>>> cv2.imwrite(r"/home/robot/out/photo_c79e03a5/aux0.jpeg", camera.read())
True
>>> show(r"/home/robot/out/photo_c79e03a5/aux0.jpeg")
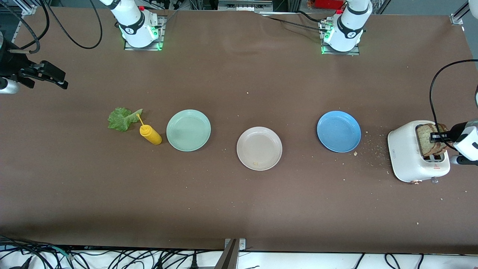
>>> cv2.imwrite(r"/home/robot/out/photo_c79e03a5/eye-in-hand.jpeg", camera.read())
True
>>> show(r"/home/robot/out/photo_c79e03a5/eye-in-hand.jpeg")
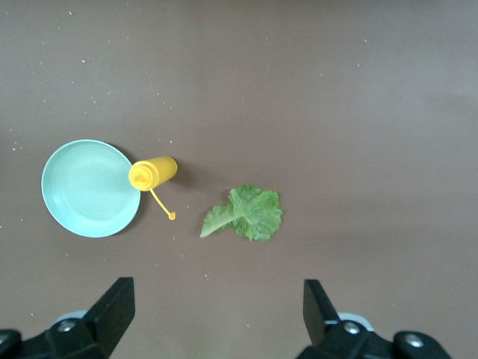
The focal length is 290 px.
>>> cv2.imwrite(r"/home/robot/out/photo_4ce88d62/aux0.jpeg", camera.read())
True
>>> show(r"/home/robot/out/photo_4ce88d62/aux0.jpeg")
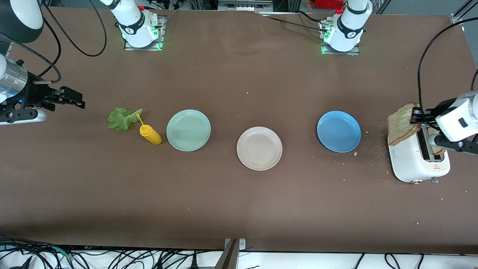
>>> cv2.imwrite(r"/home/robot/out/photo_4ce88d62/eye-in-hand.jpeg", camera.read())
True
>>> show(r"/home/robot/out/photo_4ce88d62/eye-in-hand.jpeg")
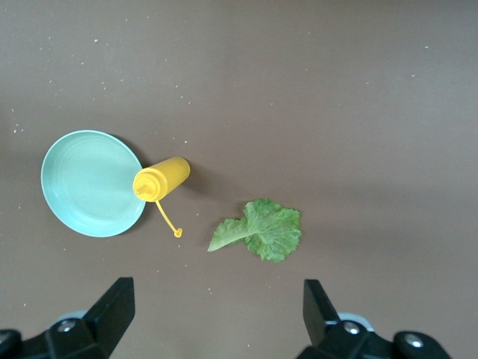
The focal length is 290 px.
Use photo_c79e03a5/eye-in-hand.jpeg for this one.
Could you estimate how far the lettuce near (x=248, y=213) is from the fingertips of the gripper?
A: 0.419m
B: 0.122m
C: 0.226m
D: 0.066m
A
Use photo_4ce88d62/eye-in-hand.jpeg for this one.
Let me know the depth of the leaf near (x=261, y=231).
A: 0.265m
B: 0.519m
B
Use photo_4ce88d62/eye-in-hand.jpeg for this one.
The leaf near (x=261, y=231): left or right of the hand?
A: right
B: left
A
